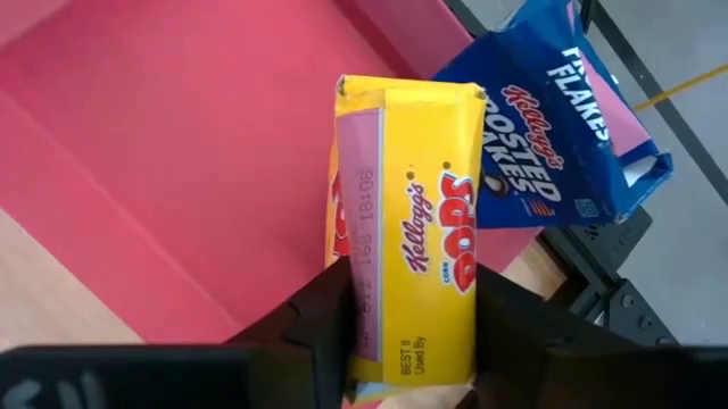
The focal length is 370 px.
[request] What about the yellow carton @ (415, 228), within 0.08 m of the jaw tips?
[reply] yes
